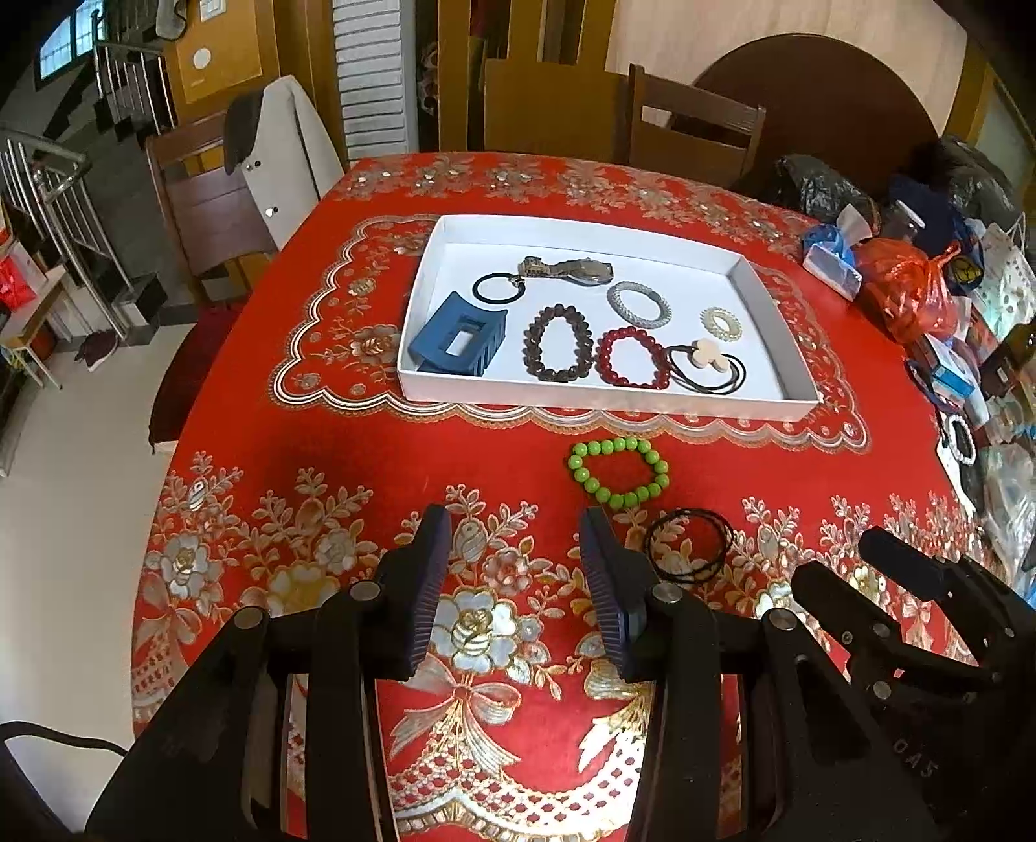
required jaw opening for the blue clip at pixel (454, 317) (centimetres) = 5.4
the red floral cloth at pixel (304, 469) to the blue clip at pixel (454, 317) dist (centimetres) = 15.1
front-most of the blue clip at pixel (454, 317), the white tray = blue clip
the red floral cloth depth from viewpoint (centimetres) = 24.0
